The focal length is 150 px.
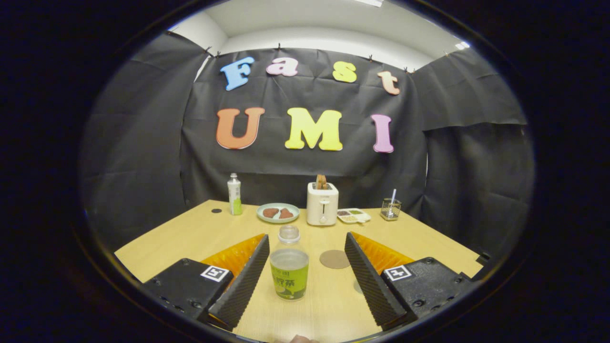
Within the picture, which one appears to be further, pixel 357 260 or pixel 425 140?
pixel 425 140

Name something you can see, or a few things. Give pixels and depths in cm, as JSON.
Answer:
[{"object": "coaster", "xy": [334, 259], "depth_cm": 36.6}, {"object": "table", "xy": [190, 233], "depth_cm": 37.5}]

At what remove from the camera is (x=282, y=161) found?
88.4cm

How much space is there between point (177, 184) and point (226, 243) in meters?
0.73

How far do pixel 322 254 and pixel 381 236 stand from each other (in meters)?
0.26

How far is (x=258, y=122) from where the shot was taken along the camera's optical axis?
0.86 meters

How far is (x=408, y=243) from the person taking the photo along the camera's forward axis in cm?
40.4

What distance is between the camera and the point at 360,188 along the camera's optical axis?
0.94 meters

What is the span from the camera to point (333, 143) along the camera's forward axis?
91.5 cm

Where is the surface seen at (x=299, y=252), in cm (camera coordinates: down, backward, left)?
(12.0, -18.1, 1.3)

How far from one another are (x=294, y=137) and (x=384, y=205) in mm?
665

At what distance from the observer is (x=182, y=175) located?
0.77 meters

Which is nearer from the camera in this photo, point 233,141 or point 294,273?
point 294,273

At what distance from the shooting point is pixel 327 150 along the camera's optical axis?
2.995ft

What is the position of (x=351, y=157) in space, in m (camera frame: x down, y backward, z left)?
(-0.118, -0.917, -0.262)

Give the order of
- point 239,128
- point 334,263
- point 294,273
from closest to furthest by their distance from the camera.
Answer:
point 294,273
point 334,263
point 239,128

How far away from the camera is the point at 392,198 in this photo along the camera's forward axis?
2.289 ft

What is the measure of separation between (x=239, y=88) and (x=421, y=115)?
1433mm
